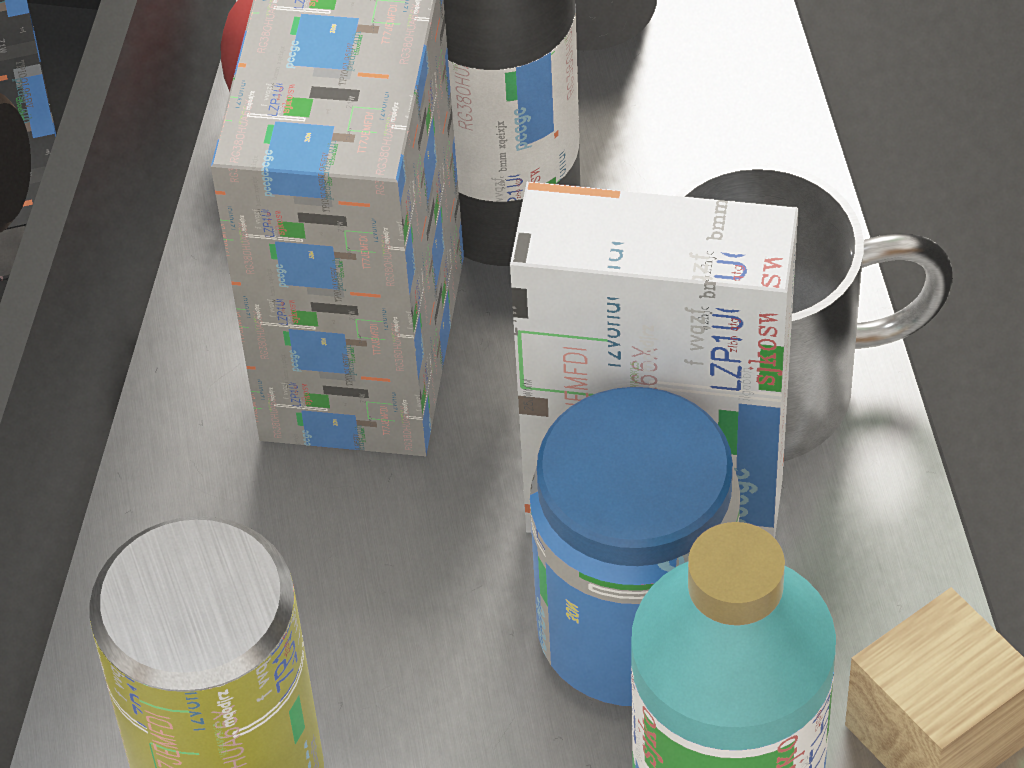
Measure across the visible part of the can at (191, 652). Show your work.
Physical size ≈ 6.5 cm
Endpoints: (102, 668), (301, 634)
Size in pixels = √((301 - 102)² + (668 - 634)²) = 202 px
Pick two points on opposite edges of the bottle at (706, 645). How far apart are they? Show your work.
Physical size ≈ 6.5 cm
Endpoints: (631, 645), (835, 645)
Size in pixels = 835 - 631 = 204 px
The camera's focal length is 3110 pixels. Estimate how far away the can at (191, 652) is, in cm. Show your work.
Distance from the camera = focal length · physical size / size in pixels = 3110 · 6.5 / 202 = 100.1 cm
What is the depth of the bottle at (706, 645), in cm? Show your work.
Distance from the camera = focal length · physical size / size in pixels = 3110 · 6.5 / 204 = 99.1 cm
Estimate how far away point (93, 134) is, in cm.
111.8
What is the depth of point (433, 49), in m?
1.099
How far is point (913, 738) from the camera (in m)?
1.056
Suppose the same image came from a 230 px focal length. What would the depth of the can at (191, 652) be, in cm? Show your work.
Distance from the camera = focal length · physical size / size in pixels = 230 · 6.5 / 202 = 7.4 cm
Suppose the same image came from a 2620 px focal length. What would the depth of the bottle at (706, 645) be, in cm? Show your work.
Distance from the camera = focal length · physical size / size in pixels = 2620 · 6.5 / 204 = 83.5 cm
